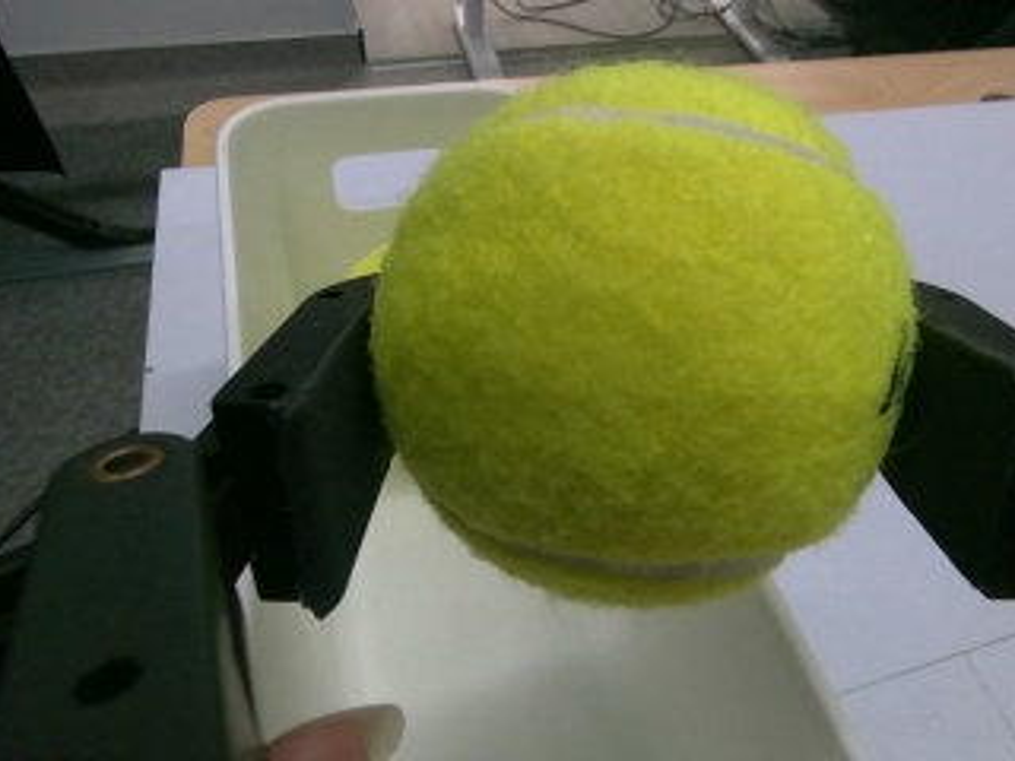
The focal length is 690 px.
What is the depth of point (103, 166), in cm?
136.2
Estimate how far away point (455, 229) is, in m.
0.079
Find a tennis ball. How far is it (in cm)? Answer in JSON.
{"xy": [645, 305], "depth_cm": 7.3}
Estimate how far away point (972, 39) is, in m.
1.533
